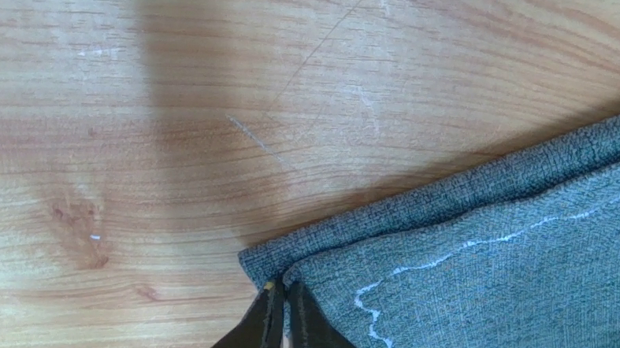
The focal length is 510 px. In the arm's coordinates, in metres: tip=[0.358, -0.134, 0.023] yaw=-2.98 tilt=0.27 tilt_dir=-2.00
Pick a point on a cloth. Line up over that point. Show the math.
Cloth: at (567, 275)
Going straight down, the gripper lands at: (281, 270)
Offset right in the image ≈ 0.105 m
Offset up in the image ≈ -0.019 m
Image right, in the arm's axes = (cos(yaw), sin(yaw)) = (cos(-2.98), sin(-2.98)) = (-0.987, -0.161)
Image up, in the arm's axes = (-sin(yaw), cos(yaw)) = (0.161, -0.987)
Move = offset right × image right + offset up × image up = 0.105 × (-0.987, -0.161) + (-0.019) × (0.161, -0.987) = (-0.107, 0.002) m
New position = tip + move = (0.358, -0.134) + (-0.107, 0.002) = (0.251, -0.132) m
Length of the move = √((-0.107)² + 0.002²) = 0.107 m
Lined up to begin with (within 0.02 m)? 0.107 ≥ 0.02, so no
